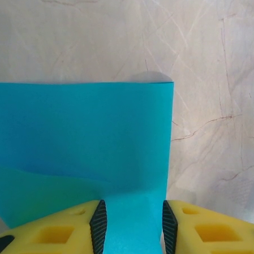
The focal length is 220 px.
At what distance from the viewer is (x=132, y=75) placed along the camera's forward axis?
3.35 inches

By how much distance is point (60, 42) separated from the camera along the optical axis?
6.7 cm

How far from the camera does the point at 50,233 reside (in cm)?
7.1

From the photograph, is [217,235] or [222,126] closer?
[217,235]

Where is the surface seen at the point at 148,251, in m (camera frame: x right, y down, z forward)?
(0.012, 0.068, 0.120)

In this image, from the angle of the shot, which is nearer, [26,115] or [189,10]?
[26,115]

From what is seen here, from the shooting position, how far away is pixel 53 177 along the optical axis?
0.244ft

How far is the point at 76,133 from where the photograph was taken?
74 millimetres

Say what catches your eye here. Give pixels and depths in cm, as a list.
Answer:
- paper [67,132]: 7.2 cm

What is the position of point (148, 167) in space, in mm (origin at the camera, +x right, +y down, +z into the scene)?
(10, 18, 99)

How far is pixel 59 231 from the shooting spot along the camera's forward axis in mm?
71

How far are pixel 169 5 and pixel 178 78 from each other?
1.17 inches

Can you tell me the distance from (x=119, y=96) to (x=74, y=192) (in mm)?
38

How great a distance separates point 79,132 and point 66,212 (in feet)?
0.09

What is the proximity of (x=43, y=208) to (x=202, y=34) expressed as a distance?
0.10 meters

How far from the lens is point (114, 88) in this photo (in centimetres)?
7.8

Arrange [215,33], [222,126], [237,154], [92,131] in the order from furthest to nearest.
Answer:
[237,154] > [222,126] > [215,33] > [92,131]

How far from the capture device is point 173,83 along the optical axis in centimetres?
9.8
